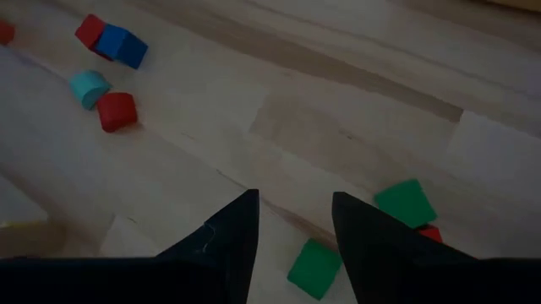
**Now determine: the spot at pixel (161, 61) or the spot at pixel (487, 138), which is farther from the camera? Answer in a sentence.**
In terms of distance to the camera, between the spot at pixel (161, 61) and the spot at pixel (487, 138) the larger belongs to the spot at pixel (161, 61).

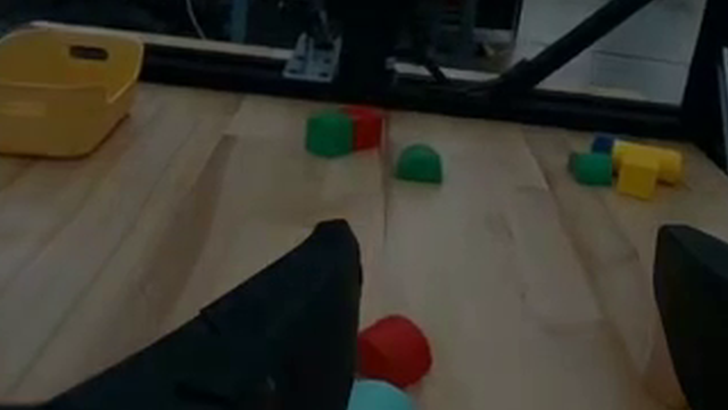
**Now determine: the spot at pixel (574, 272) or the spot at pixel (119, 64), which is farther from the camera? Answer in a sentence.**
In terms of distance to the camera, between the spot at pixel (574, 272) and the spot at pixel (119, 64) the larger belongs to the spot at pixel (119, 64).

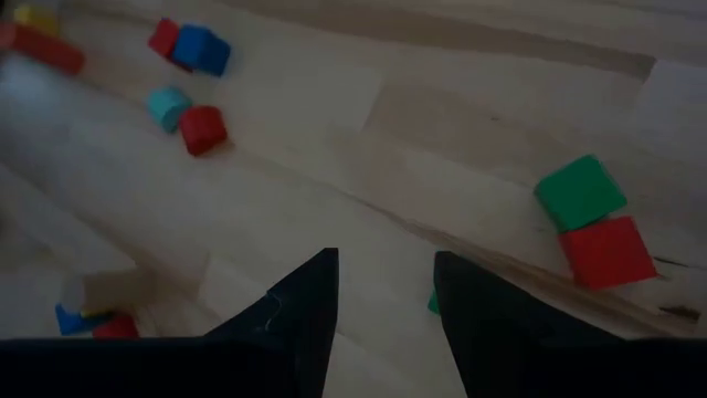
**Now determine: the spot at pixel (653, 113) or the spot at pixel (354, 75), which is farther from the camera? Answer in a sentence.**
In terms of distance to the camera, between the spot at pixel (653, 113) and the spot at pixel (354, 75) the larger belongs to the spot at pixel (354, 75).

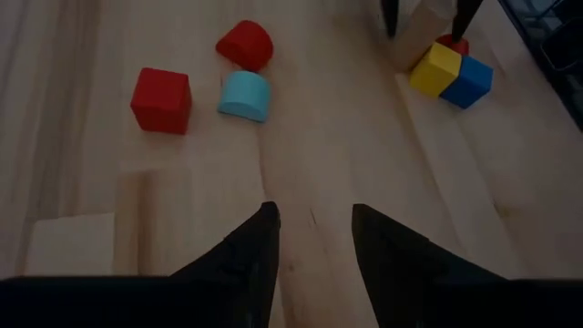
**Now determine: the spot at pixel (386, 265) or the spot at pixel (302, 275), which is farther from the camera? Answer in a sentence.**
In terms of distance to the camera, between the spot at pixel (386, 265) and the spot at pixel (302, 275) the larger belongs to the spot at pixel (302, 275).

